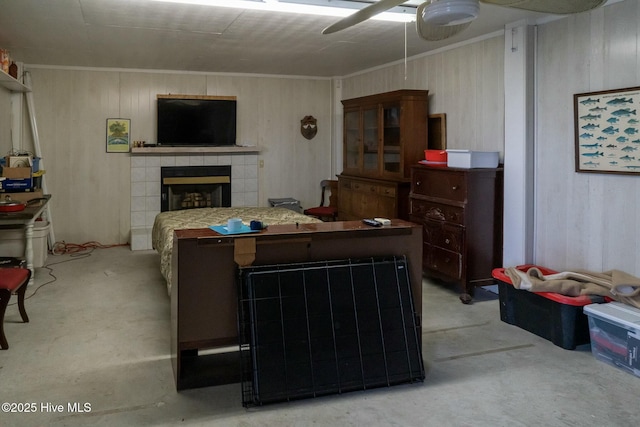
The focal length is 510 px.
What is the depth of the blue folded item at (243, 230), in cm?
280.9
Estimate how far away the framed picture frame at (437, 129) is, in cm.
541.8
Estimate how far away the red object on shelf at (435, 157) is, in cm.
481.6
